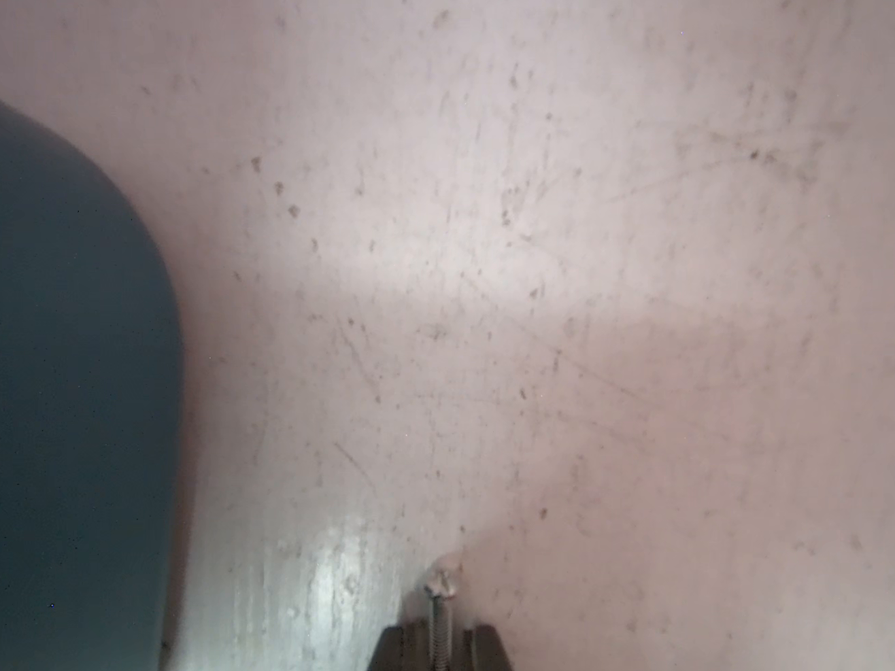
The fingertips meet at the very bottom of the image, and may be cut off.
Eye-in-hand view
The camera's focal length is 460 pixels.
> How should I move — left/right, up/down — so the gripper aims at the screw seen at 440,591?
0.3cm left, 1.3cm up
